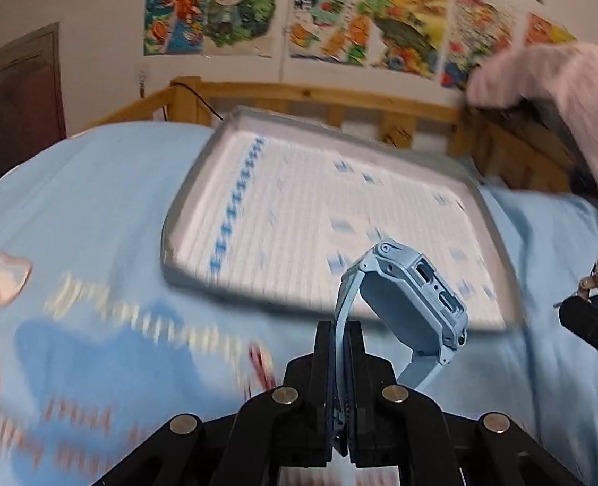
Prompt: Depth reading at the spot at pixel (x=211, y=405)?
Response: 20.3 cm

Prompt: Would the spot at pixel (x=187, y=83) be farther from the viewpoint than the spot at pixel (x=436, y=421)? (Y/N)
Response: Y

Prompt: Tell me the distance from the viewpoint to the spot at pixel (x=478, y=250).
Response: 37.3 cm

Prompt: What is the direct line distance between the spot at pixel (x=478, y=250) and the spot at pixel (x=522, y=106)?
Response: 65.8 cm

